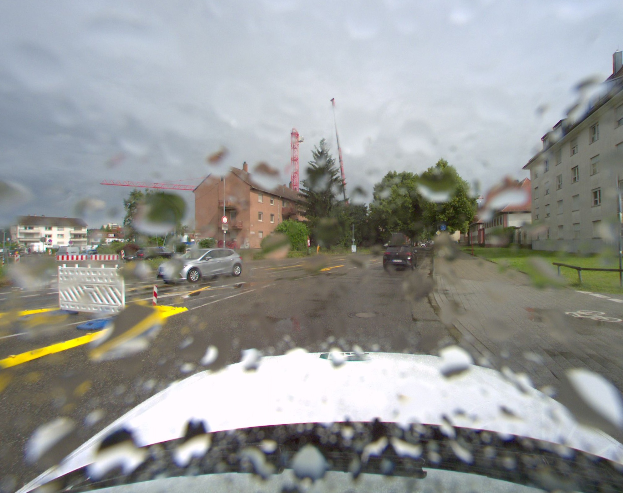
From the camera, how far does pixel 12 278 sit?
1672 cm

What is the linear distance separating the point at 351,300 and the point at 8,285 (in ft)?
52.3

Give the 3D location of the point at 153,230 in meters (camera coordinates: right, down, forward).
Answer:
(-30.84, -3.11, 63.19)

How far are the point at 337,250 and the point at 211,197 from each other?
64.4 feet

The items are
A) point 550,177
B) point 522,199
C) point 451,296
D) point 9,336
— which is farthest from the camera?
point 522,199

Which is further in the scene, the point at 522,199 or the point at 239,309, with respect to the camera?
the point at 522,199

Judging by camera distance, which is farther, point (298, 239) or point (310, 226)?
point (310, 226)

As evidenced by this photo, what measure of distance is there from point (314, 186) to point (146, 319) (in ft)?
144

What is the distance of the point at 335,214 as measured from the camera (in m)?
48.0

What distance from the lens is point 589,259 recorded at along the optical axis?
18795 mm

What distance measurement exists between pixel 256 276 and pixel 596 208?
28.3m

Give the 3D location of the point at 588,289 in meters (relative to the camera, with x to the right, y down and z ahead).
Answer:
(8.61, 1.31, 8.68)

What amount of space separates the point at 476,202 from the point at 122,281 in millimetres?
34905

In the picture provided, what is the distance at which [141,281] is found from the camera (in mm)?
7284

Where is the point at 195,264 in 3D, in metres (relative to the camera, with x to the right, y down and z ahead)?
(-4.91, 0.73, 13.61)

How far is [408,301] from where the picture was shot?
8.08 meters

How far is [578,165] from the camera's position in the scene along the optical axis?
2625 cm

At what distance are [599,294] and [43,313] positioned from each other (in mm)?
13733

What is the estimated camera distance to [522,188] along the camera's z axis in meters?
56.4

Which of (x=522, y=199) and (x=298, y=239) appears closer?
(x=298, y=239)

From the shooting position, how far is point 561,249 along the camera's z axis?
100 feet

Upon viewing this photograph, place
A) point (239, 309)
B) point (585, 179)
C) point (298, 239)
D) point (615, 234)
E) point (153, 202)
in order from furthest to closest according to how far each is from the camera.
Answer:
point (153, 202)
point (298, 239)
point (585, 179)
point (615, 234)
point (239, 309)

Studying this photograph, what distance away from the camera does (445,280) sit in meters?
12.3
